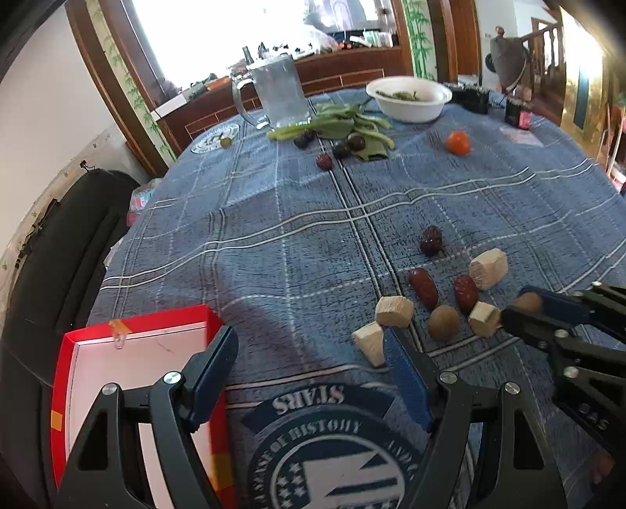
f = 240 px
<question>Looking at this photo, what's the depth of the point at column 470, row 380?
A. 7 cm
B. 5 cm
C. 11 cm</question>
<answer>C</answer>
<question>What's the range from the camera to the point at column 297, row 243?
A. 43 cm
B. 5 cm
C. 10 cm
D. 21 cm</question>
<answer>D</answer>
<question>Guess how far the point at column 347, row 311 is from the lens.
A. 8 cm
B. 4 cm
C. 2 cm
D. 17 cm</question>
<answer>D</answer>
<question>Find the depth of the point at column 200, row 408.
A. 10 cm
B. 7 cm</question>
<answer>B</answer>
